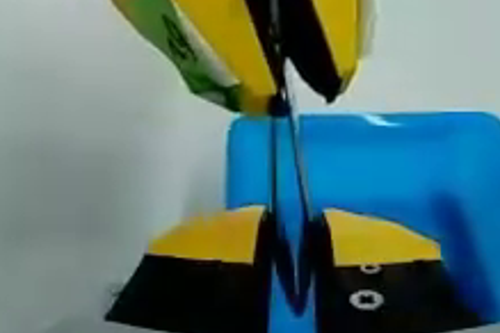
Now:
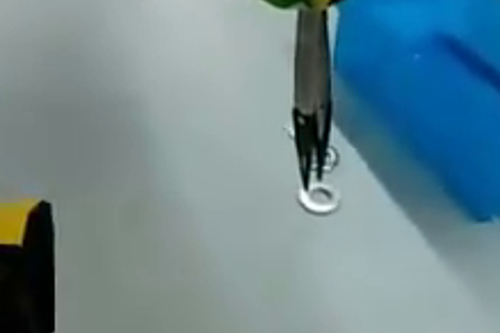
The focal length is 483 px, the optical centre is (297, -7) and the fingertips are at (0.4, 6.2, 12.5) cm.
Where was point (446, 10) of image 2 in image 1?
[455, 161]
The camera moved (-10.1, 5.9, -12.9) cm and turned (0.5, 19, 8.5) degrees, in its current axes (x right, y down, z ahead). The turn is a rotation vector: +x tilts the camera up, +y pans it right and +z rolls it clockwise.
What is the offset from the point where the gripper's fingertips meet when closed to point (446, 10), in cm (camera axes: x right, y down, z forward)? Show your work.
Same point in image 1: (455, 161)
Lens distortion: large, but it mostly cancels out here
Without the rotation = (455, 161) rotated by (-0.5, -19, -8.5) degrees = (312, 144)
Parallax in x = 312 − 446 = -134 px
Pixels from centre = 312 − 297 = 15 px
Depth = (focal length × move right − pixels from centre × move ahead) ÷ parallax = (483 × (-10.1) − 15 × (-12.9)) ÷ (-134) = (-4878.3 − (-193.5)) ÷ (-134) = -4684.8 ÷ (-134) = 35.0 cm
Right of the camera ≈ 11.2 cm
Down from the camera ≈ 1.3 cm
From the fingertips = (right, down, depth) − fingertips = (11.2, 1.3, 35.0) − (0.4, 6.2, 12.5) = (10.8, -4.9, 22.5) cm
Would the fingertips close on that exact spot? no
